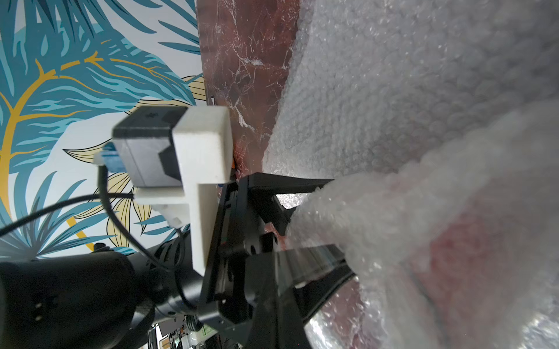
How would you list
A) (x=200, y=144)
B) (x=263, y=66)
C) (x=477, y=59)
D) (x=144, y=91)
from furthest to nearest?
(x=144, y=91) > (x=263, y=66) > (x=477, y=59) > (x=200, y=144)

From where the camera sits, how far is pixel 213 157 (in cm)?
8.8

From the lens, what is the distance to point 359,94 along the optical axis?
6.76 inches

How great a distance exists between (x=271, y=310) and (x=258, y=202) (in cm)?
10.0

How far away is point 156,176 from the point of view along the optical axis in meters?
0.092

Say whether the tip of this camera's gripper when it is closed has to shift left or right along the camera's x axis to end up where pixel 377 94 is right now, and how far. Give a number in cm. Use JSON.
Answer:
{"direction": "right", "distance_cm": 8.3}

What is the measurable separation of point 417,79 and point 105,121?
648mm

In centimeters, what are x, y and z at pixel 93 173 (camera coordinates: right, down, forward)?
(-47.8, 0.4, 51.7)

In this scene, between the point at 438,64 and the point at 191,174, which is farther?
the point at 438,64

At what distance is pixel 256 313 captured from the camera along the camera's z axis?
0.070 meters

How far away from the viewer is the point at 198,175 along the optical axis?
0.301 ft

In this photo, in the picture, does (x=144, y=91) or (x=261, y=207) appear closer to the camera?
(x=261, y=207)

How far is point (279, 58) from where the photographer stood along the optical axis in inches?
10.25

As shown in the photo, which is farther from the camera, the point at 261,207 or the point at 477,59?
the point at 261,207

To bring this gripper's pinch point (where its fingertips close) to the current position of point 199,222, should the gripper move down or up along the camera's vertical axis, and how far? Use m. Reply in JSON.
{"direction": "up", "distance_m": 0.026}

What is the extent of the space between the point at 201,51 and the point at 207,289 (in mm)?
556

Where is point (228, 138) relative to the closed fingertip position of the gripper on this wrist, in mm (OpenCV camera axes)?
(-24, -67, 5)

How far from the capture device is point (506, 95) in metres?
0.105

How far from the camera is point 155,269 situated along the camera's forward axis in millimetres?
146

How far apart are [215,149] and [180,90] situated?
593 mm

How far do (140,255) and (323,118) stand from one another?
0.204m

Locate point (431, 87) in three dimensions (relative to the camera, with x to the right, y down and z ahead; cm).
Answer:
(10.4, -5.2, 13.0)

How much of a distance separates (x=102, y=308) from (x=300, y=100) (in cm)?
23.4

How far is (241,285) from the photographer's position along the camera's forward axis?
4.87 inches

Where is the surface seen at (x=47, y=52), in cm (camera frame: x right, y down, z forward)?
(-48.7, -23.9, 41.9)

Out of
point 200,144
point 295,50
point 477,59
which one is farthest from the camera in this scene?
point 295,50

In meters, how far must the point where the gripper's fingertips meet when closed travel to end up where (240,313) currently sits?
0.037
